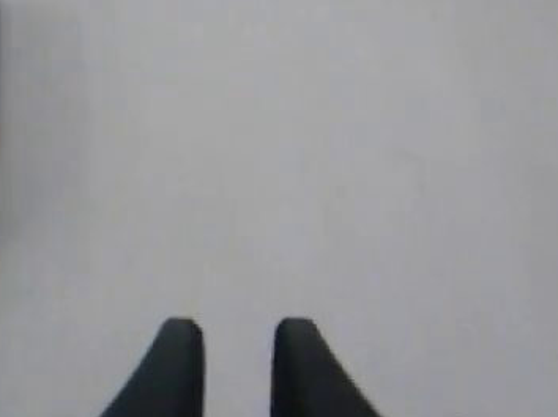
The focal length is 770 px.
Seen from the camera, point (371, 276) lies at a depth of 267 mm.
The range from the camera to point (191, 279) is 261 mm.
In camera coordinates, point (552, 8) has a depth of 326 mm.
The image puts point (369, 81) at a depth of 302 mm.
